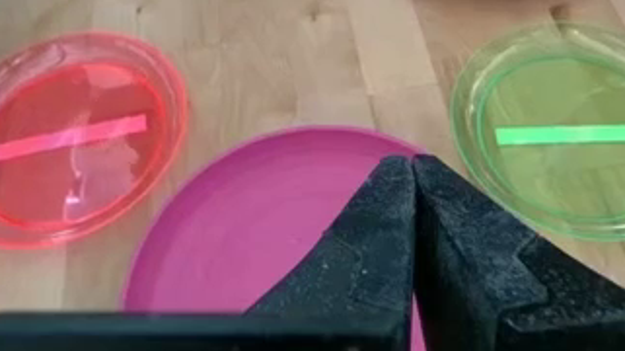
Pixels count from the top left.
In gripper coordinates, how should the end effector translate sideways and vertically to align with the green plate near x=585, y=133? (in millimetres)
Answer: right: 131 mm, down: 105 mm
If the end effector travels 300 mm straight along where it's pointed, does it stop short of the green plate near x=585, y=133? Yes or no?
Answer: no
